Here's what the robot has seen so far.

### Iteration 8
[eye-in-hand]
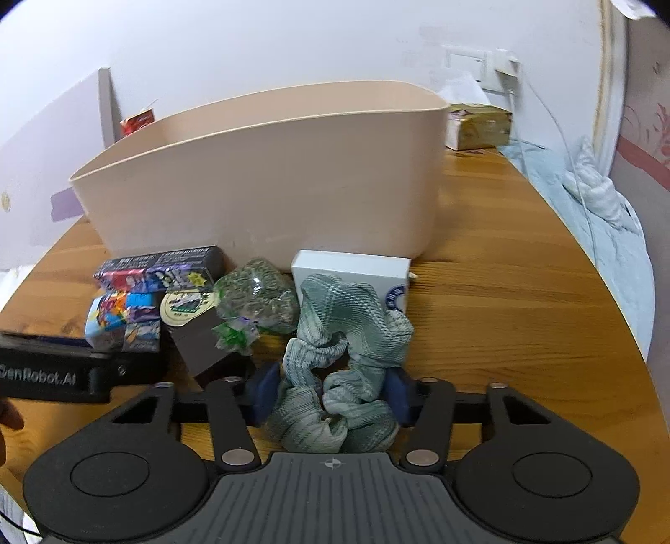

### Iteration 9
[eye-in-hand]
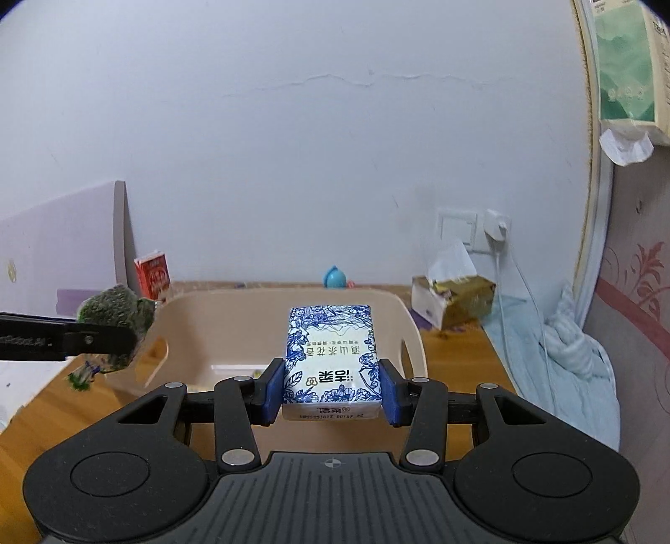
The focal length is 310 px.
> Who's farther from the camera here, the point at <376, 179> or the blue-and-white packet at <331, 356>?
I think the point at <376, 179>.
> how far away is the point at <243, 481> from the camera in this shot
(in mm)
Roughly 49 mm from the viewpoint.
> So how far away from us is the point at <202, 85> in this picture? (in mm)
549 mm from the camera.
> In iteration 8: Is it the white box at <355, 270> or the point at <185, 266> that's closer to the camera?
It's the white box at <355, 270>.
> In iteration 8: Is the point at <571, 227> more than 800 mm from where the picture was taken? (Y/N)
N
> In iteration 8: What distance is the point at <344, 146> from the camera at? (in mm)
Maybe 153 mm.
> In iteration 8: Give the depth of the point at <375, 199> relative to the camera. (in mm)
About 179 mm from the camera.
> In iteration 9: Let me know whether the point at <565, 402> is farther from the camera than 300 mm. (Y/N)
Y
